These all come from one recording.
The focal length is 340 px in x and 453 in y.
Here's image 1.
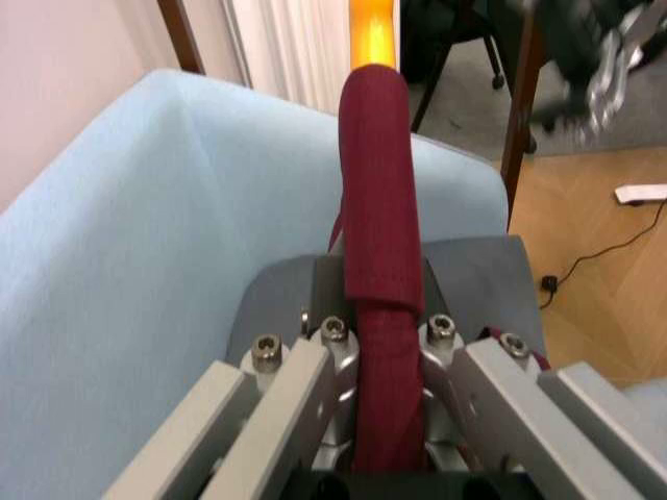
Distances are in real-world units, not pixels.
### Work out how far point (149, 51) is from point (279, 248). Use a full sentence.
The actual distance between point (149, 51) and point (279, 248) is close to 43.6 centimetres.

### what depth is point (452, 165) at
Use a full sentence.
Point (452, 165) sits 64.8 centimetres from the camera.

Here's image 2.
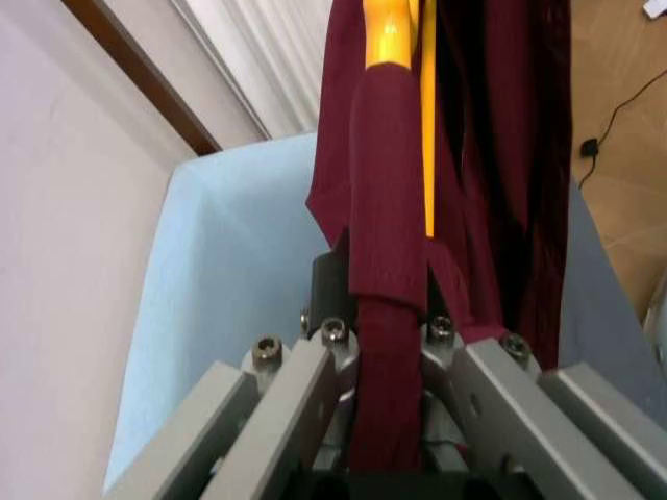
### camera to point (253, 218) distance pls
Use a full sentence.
Along the camera's viewing axis, point (253, 218) is 70.5 centimetres out.

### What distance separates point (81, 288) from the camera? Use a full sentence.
The range from the camera to point (81, 288) is 51.9 centimetres.

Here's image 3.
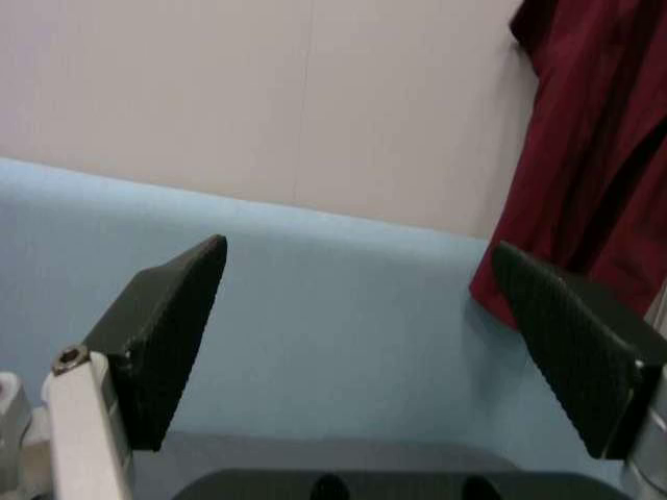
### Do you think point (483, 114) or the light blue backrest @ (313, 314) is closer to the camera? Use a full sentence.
Of point (483, 114) and the light blue backrest @ (313, 314), nearest the camera position is the light blue backrest @ (313, 314).

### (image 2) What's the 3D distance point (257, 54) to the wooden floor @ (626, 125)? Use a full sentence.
The estimated distance from the wooden floor @ (626, 125) to point (257, 54) is 117.4 centimetres.

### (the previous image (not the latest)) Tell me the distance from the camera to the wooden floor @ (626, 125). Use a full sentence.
Judging by eye, the wooden floor @ (626, 125) is 102.2 centimetres from the camera.

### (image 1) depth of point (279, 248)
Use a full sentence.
The camera is separated from point (279, 248) by 78.3 centimetres.

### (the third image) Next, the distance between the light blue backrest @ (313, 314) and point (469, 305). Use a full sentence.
The distance of the light blue backrest @ (313, 314) from point (469, 305) is about 17.3 centimetres.

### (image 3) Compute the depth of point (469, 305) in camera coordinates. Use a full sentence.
Point (469, 305) is at a depth of 37.1 centimetres.

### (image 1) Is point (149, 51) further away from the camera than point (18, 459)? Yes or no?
yes

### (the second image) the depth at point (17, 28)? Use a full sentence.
From where the picture was taken, point (17, 28) is about 54.6 centimetres away.

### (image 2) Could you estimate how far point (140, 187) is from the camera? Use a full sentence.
Point (140, 187) lies at roughly 68.8 centimetres from the camera.

